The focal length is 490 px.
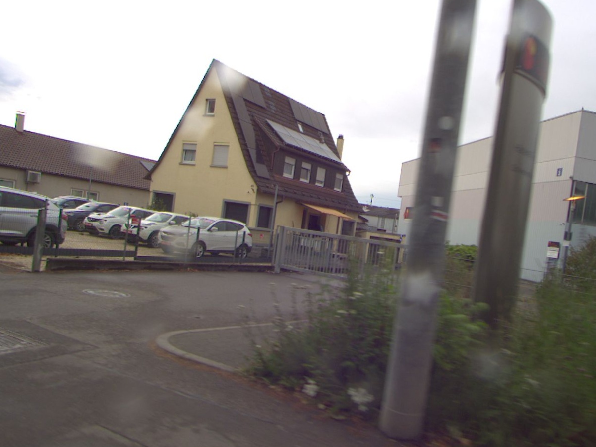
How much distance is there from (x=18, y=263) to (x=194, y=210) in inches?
696

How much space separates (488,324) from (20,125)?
139 feet

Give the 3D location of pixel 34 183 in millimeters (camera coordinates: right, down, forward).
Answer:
(-18555, -2689, 36058)

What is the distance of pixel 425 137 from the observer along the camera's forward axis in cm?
347

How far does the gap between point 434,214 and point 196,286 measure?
8.68 meters

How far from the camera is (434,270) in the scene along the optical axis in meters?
3.45

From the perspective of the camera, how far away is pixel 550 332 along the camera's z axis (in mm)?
4219

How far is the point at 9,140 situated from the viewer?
37.8 metres

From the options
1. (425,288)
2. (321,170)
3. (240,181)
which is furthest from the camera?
(321,170)

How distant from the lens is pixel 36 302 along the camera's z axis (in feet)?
23.5

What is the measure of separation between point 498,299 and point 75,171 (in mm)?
39483

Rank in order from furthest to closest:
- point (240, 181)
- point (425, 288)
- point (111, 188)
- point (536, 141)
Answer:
point (111, 188) → point (240, 181) → point (536, 141) → point (425, 288)

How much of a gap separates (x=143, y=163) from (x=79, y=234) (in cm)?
2579

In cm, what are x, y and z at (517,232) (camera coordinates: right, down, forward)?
(231, 9, 504)

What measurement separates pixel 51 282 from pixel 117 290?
1.15m

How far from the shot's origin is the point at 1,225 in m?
13.4

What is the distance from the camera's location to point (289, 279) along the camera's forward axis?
626 inches

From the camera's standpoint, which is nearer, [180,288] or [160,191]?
[180,288]

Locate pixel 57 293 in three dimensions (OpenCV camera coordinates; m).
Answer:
(-3.82, 1.09, 8.04)

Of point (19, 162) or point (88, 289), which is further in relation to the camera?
point (19, 162)

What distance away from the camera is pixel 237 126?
2806 cm

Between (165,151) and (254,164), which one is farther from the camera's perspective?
(165,151)

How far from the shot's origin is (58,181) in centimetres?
3752
